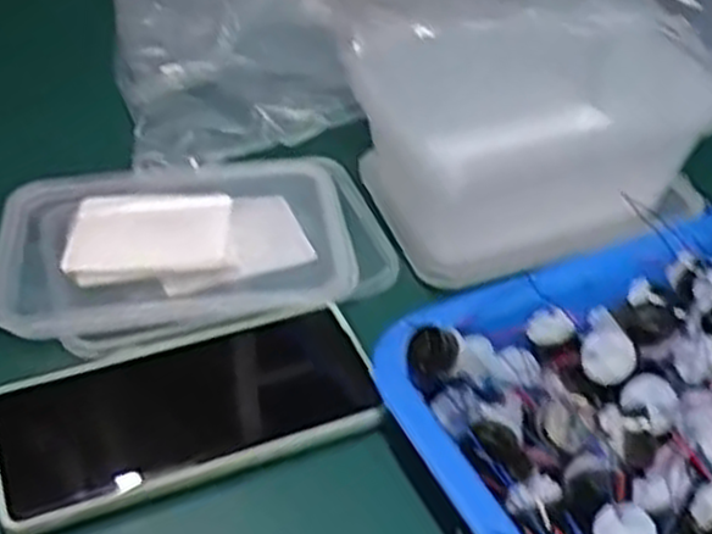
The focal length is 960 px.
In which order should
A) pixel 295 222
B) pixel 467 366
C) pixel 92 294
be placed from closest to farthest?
pixel 467 366
pixel 92 294
pixel 295 222

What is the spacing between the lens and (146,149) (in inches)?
20.57

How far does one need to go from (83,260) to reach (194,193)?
0.076m

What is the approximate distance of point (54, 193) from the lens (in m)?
0.501

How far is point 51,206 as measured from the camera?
0.499 m

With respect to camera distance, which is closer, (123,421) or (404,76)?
(123,421)

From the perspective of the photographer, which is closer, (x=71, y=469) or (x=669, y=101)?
(x=71, y=469)

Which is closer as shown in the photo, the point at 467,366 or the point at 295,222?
the point at 467,366

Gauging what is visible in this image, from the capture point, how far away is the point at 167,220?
49.0cm

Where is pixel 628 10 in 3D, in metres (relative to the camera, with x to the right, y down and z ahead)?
(0.138, -0.130, 0.483)

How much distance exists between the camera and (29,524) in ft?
1.212

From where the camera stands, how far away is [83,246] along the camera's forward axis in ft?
1.528

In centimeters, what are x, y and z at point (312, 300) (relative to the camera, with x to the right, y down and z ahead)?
(-2.1, 1.6, 45.9)

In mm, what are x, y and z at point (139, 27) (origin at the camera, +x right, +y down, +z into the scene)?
(-134, -148, 595)

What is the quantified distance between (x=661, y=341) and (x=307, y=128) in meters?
0.247

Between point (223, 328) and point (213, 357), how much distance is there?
14mm

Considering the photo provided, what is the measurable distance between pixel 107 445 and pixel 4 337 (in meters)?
0.068

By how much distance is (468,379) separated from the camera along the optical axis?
403 millimetres

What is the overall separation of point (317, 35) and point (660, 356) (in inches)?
11.60

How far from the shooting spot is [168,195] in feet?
1.655

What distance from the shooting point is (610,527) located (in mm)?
343

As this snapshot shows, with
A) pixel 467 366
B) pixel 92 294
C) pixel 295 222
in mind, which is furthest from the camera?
pixel 295 222

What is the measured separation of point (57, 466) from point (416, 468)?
15.9 centimetres
